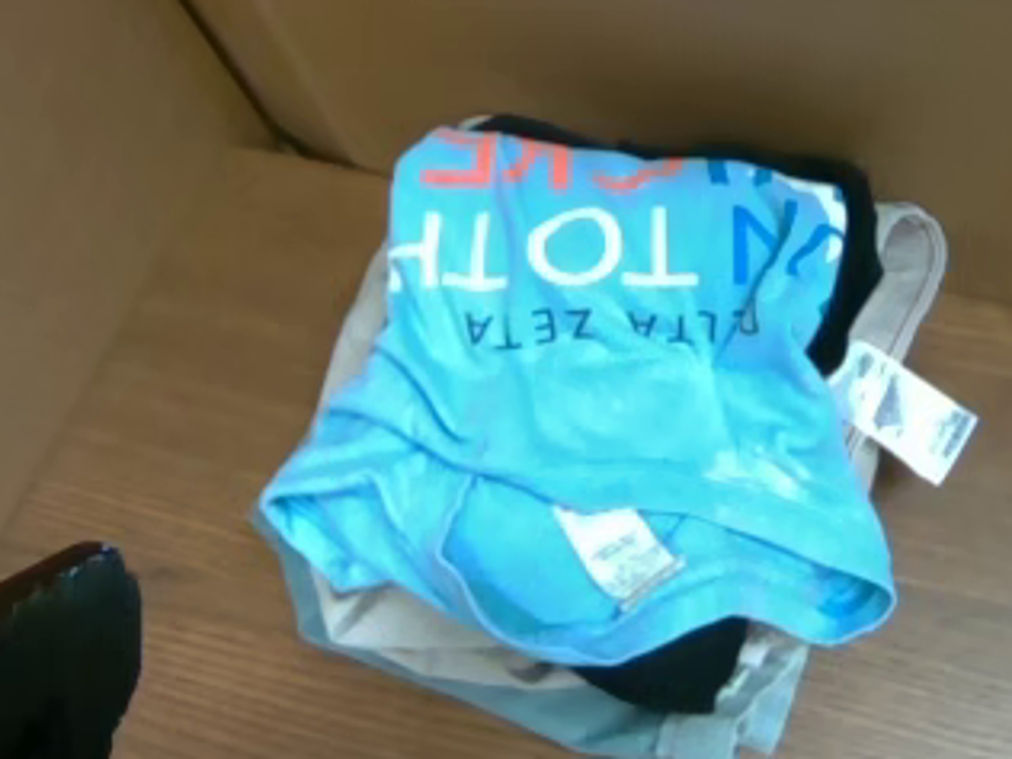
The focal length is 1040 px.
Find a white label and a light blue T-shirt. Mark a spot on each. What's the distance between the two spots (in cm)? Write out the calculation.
White label: pixel (626, 558), depth ≈ 37.4 cm
Light blue T-shirt: pixel (590, 379), depth ≈ 41.0 cm
Offset in the image plane ≈ 6.1 cm
Depth offset = 41.0 - 37.4 = 3.6 cm
Total distance = √(offset in the image plane² + depth offset²) = √(6.1² + 3.6²) = 7.1 cm
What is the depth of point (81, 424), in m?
0.582
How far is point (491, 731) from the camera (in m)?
0.483
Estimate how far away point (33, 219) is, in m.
0.532
